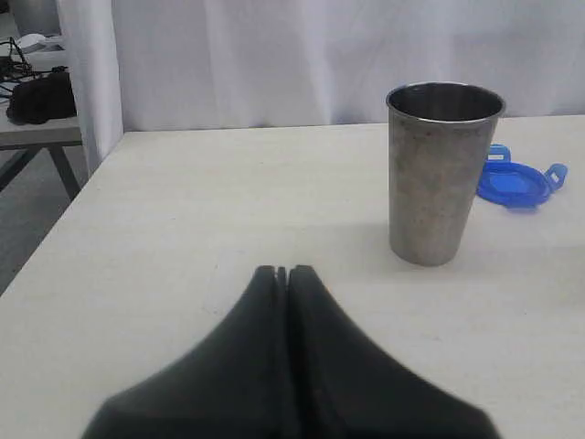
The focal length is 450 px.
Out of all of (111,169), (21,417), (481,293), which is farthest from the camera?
(111,169)

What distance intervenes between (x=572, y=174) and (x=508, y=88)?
7.50 inches

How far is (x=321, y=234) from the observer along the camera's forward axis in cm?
45.0

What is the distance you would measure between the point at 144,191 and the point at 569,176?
495mm

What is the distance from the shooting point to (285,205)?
49.9 centimetres

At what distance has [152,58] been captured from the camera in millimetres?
634

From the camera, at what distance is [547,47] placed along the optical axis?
24.76 inches

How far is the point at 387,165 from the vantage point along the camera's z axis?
1.850 ft

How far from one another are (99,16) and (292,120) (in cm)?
29.0

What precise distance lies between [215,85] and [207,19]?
89 millimetres

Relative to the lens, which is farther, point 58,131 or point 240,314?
point 58,131

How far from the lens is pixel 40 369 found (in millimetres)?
331

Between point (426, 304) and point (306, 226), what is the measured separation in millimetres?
146

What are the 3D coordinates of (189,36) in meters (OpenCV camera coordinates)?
(-0.138, -0.222, 0.617)

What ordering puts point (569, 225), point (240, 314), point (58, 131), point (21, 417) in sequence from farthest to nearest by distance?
point (58, 131) → point (569, 225) → point (21, 417) → point (240, 314)

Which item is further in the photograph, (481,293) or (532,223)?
(532,223)

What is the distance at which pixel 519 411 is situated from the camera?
0.28 m

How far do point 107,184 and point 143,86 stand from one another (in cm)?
17.5

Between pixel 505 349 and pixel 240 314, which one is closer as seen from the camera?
pixel 240 314

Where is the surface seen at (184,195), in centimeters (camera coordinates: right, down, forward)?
(-12.5, -0.5, 52.6)

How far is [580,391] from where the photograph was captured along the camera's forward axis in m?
0.29

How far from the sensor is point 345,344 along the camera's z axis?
0.253 ft

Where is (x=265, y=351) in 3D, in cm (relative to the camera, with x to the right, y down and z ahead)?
(-0.4, 2.5, 7.4)
